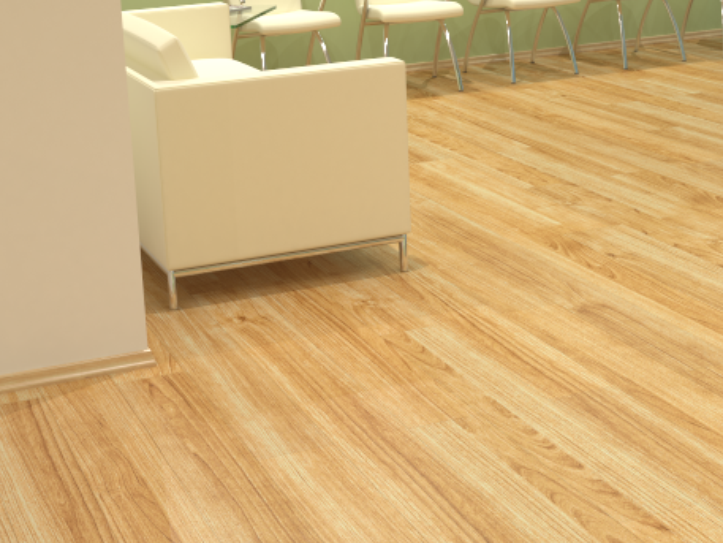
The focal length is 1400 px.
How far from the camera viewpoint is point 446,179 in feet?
20.0

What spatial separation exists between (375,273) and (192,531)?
6.10 feet

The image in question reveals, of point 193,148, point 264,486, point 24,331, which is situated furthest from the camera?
point 193,148

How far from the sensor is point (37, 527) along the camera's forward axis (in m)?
3.22

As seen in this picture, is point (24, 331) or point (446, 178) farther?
point (446, 178)

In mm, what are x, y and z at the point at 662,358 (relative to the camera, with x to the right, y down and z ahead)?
(852, 243, 4061)

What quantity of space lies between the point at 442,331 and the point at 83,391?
1102 millimetres

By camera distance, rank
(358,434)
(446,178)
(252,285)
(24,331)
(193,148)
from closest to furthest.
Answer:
(358,434), (24,331), (193,148), (252,285), (446,178)

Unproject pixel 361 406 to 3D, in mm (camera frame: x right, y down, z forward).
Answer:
(-1, 358, 3813)

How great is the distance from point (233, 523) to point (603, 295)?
1814 mm

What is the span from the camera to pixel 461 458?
3.49 meters

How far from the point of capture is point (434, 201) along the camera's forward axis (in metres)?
5.77

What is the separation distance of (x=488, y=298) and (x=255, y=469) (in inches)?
54.2

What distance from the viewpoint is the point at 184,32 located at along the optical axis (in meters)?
6.36

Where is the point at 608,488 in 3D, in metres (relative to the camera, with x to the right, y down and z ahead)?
(0.57, 0.50, 3.32)

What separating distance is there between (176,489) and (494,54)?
6.02m

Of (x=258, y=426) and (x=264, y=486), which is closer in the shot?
(x=264, y=486)

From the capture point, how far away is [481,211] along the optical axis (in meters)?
5.60

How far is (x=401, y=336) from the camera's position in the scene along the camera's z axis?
4303 millimetres

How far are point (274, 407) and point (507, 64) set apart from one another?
544cm

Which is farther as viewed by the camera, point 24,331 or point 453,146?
point 453,146

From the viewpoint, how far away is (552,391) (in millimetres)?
3862

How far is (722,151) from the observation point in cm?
641
